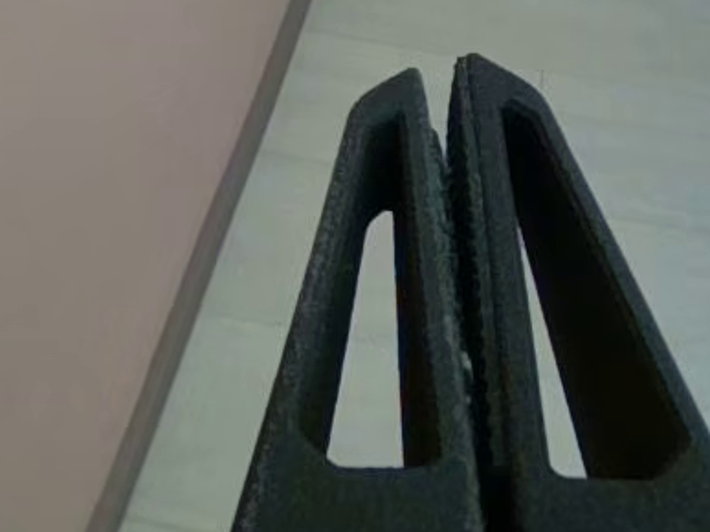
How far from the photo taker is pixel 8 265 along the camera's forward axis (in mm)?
589

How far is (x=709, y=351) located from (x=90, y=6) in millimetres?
638

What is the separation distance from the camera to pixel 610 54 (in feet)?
4.298

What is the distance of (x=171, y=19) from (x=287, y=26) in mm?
442

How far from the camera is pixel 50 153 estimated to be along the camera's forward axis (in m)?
0.617

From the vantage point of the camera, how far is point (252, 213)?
43.55 inches

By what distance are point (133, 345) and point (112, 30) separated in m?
0.274

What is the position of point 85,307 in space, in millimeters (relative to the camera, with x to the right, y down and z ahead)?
(-165, 24, 733)

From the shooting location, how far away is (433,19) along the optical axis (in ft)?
4.355

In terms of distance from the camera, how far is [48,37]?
22.92 inches

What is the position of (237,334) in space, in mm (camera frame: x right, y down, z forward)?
(-99, 55, 1016)

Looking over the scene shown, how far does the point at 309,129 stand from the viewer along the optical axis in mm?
1188

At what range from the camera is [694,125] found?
123.8 centimetres

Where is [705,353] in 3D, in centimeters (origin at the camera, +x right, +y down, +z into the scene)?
(29.8, 7.2, 103.6)

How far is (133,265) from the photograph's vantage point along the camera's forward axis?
2.732 ft
